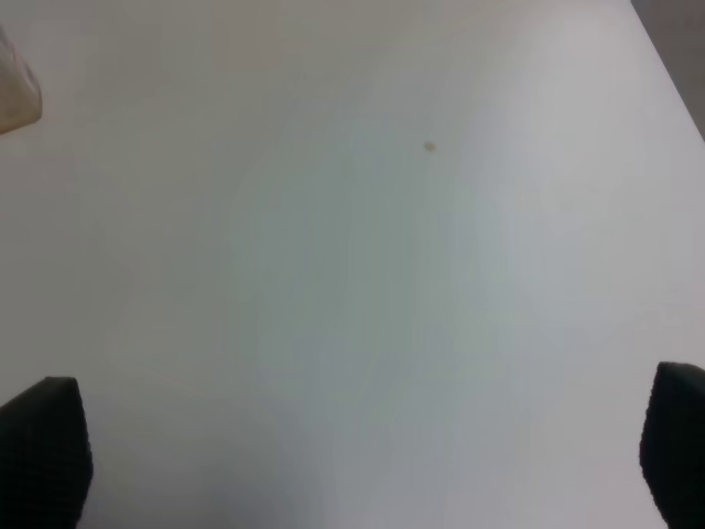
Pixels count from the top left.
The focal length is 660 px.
> Which is further into the scene, point (194, 123) or point (589, 265)?
Point (194, 123)
> Give the depth of point (325, 283) relative to the camera. Report lengths in m.
0.397 m
> How far is point (325, 283) away from point (387, 402) in m?
0.083 m
> Which is the closer of the two, point (387, 402) or point (463, 158)?
Point (387, 402)
> how far away is point (201, 94) from the camera in this shot
Report lengths in m.
0.486 m
> Point (440, 133) — depth in m?
0.459 m
> Q: distance between point (194, 123) and point (463, 158) in m?
0.189 m
